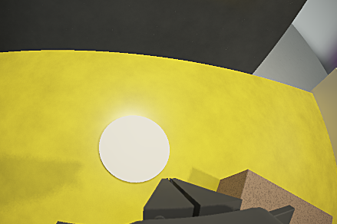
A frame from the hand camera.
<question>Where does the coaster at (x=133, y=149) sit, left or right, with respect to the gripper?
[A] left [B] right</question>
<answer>[A]</answer>
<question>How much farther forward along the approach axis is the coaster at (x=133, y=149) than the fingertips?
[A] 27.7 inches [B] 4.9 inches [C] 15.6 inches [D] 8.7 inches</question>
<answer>[B]</answer>
